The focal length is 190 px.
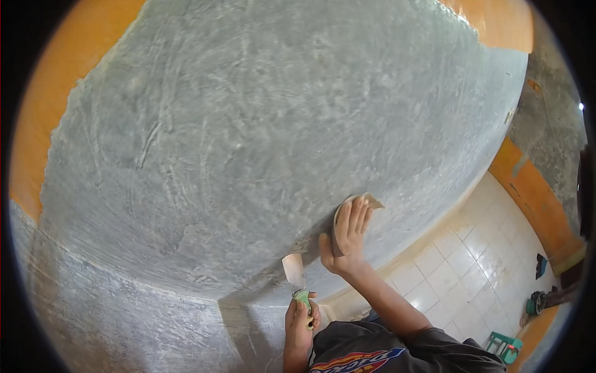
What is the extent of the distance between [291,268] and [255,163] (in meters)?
0.239

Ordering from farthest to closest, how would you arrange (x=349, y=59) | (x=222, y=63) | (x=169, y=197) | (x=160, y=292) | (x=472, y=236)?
(x=472, y=236) → (x=160, y=292) → (x=169, y=197) → (x=349, y=59) → (x=222, y=63)

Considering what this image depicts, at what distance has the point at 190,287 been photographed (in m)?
0.284

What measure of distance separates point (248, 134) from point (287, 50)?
0.229 feet

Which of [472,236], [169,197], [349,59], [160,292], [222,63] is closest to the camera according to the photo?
[222,63]

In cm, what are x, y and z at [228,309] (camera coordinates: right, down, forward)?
(-18.5, 29.8, 39.4)

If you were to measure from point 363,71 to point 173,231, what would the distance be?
24.8 cm

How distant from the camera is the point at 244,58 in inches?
3.77

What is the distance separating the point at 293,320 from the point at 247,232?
218 millimetres

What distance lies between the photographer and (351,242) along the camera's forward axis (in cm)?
32.9

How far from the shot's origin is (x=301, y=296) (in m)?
0.328

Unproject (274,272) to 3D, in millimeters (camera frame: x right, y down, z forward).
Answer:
(-58, 170, 381)

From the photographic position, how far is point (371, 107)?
169mm

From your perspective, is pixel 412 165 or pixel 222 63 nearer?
pixel 222 63

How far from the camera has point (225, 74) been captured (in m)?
0.098

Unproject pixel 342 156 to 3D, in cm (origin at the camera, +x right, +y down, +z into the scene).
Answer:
(4.5, -4.0, 20.6)

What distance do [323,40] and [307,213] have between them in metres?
0.209

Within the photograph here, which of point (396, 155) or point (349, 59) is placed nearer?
point (349, 59)

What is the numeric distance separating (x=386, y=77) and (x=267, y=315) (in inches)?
27.62

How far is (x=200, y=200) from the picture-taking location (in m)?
0.164

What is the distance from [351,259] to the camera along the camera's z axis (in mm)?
332

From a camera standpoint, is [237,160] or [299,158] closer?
[237,160]

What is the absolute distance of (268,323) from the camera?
1.710ft
